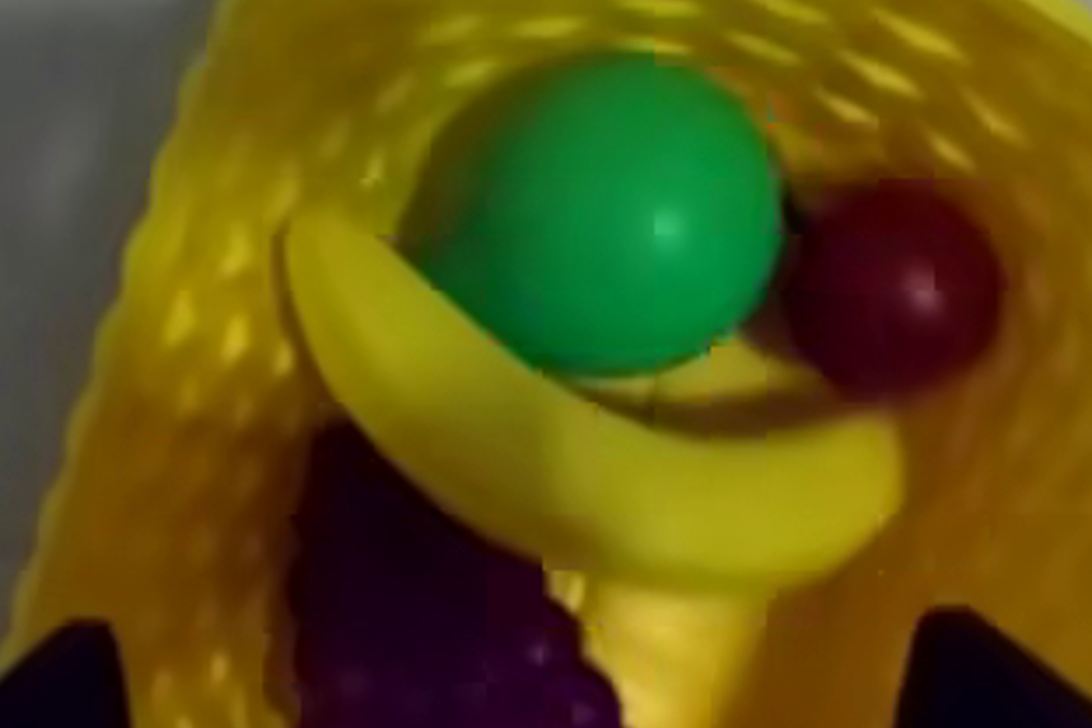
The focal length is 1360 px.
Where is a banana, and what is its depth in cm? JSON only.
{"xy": [736, 505], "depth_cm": 28.5}
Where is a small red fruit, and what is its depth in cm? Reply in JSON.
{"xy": [890, 274], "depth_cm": 28.1}
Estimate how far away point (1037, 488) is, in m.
0.27
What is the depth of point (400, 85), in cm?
27.7
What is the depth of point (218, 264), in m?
0.25
